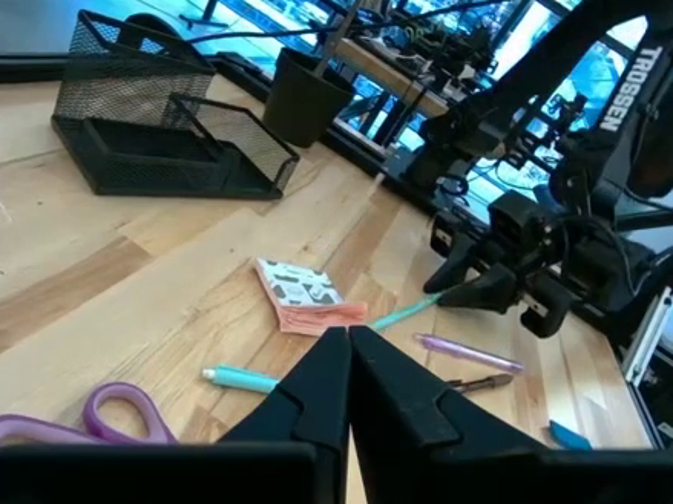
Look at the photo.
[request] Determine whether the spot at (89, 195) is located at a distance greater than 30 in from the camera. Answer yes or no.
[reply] No
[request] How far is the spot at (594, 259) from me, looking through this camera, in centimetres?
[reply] 54.6
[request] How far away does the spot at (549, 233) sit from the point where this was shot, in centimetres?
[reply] 55.3
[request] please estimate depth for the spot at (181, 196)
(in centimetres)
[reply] 43.2
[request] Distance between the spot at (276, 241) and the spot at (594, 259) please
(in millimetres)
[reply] 342
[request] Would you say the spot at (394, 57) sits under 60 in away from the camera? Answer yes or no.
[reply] No
